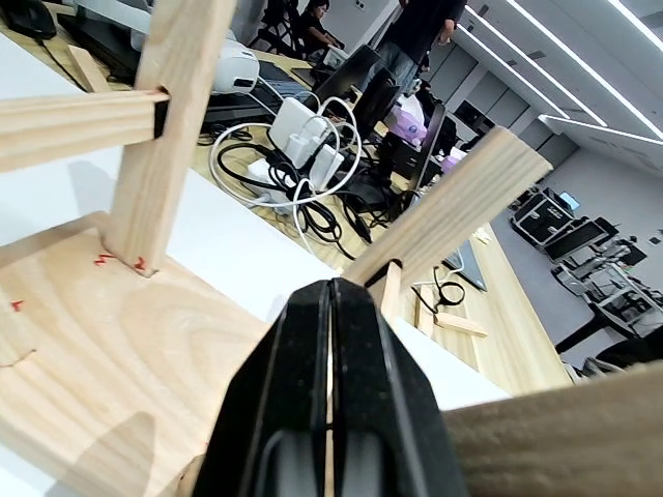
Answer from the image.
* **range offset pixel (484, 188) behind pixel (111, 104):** 5.9 centimetres.
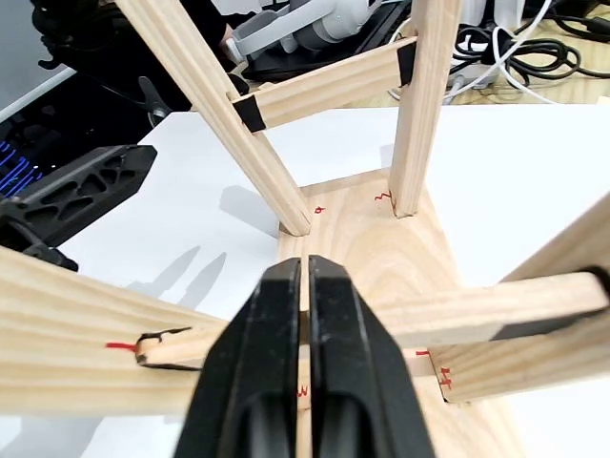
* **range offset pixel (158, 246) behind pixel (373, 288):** 11.4 centimetres.
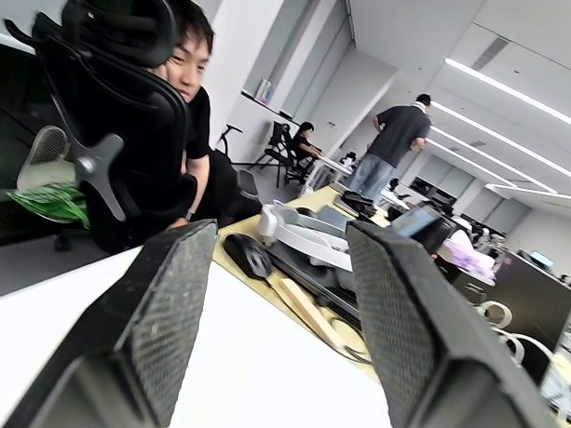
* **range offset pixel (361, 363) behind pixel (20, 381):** 22.4 centimetres.
